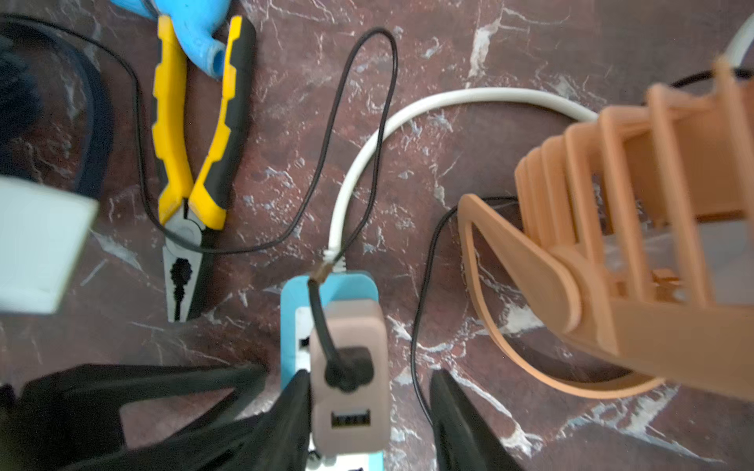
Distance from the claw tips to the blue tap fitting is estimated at 21.2 centimetres.
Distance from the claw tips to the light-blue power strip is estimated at 4.8 centimetres.
